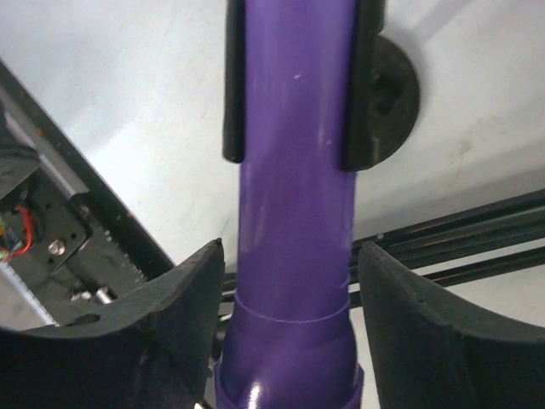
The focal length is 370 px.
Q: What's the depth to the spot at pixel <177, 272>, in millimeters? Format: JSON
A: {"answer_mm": 109}
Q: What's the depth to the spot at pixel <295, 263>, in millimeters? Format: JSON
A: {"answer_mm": 93}
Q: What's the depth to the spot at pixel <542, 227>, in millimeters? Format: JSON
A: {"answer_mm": 238}
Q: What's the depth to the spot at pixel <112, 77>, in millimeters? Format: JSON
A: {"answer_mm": 351}
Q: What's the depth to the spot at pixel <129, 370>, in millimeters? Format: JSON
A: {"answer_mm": 63}
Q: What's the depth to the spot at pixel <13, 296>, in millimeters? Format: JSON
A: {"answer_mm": 412}
